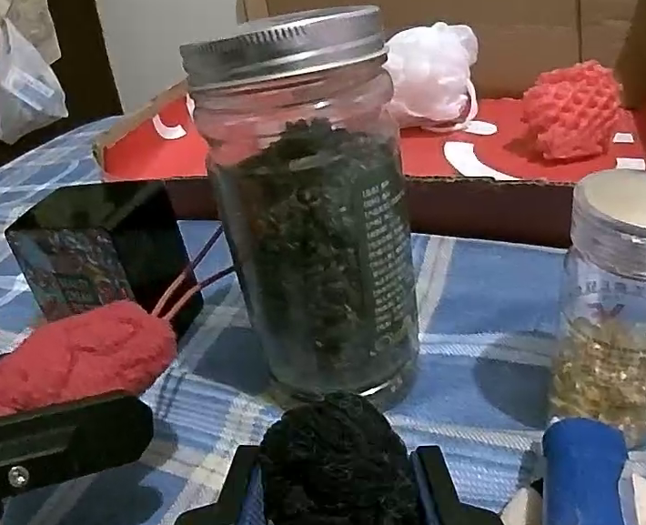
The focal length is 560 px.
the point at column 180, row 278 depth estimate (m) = 0.235
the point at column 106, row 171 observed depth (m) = 0.324
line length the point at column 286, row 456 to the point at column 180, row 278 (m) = 0.146
